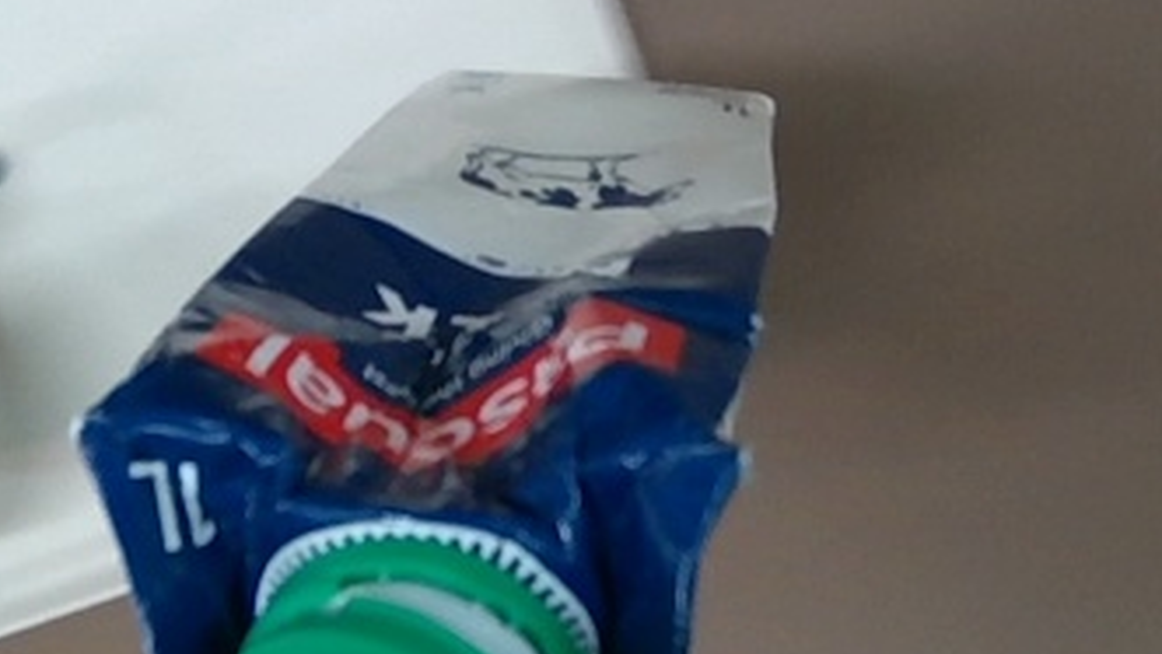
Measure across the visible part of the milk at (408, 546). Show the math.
Physical span ≈ 5.1 cm
Endpoints: (108, 505), (694, 586)
Span in pixels = √((694 - 108)² + (586 - 505)²) = 592 px
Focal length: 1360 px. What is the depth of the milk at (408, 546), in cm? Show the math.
Depth = focal length × physical span / span in pixels = 1360 × 5.1 / 592 = 11.7 cm
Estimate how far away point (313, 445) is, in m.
0.119
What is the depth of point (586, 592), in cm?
11.3
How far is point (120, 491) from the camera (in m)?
0.117
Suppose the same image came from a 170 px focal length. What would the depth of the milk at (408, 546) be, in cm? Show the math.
Depth = focal length × physical span / span in pixels = 170 × 5.1 / 592 = 1.5 cm
